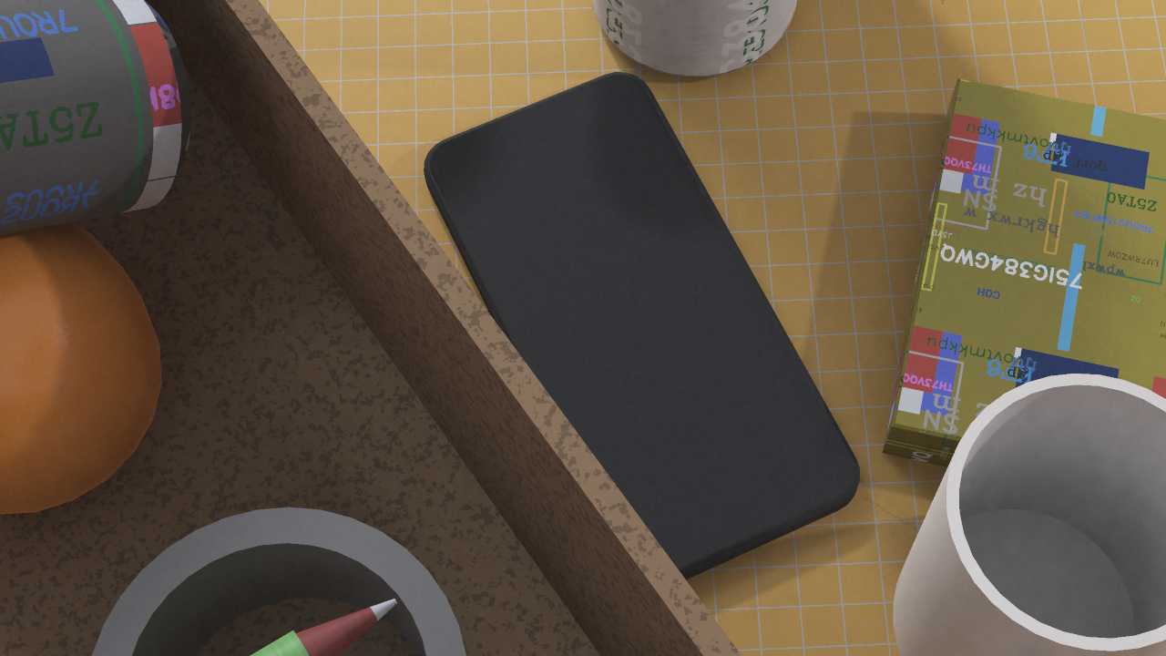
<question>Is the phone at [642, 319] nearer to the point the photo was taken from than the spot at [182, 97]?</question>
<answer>No</answer>
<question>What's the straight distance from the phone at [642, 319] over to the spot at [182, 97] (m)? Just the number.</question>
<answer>0.153</answer>
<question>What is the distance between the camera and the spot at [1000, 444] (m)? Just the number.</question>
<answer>0.512</answer>
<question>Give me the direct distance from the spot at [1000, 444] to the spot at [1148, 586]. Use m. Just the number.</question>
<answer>0.065</answer>
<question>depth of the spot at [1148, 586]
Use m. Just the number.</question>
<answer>0.538</answer>
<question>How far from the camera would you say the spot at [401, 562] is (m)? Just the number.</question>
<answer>0.513</answer>
